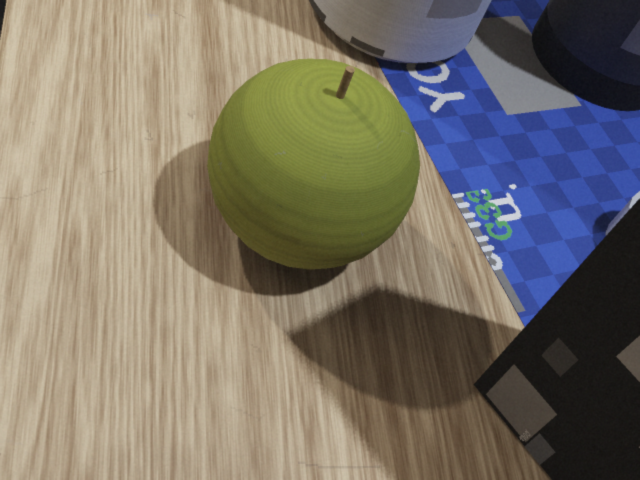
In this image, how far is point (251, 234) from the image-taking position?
0.792 ft

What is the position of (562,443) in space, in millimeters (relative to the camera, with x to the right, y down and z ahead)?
(68, 57, 238)

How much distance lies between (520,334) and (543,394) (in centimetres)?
1.8

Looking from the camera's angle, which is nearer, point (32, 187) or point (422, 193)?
point (32, 187)

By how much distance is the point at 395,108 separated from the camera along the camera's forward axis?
0.800ft

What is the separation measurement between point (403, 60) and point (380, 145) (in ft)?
0.361

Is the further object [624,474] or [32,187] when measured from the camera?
[32,187]

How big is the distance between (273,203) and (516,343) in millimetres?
78

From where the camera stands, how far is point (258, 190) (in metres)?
0.231

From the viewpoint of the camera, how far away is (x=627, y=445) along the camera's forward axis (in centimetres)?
21.8

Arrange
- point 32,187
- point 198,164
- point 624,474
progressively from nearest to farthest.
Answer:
1. point 624,474
2. point 32,187
3. point 198,164

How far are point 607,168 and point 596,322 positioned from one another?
0.142 metres

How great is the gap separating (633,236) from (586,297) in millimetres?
24

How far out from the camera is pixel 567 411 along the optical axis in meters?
0.231

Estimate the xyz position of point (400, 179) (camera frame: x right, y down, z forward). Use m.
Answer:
(0.023, -0.017, 0.238)

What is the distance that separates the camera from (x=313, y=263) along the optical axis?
0.808 feet

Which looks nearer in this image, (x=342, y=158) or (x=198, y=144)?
(x=342, y=158)

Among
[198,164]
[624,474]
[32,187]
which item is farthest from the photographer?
[198,164]

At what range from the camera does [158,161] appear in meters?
0.281

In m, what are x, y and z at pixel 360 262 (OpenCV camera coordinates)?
(0.013, 0.007, 0.278)

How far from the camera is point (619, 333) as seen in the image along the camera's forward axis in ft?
0.677

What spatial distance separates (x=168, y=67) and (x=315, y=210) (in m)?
0.109

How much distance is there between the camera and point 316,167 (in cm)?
22.6
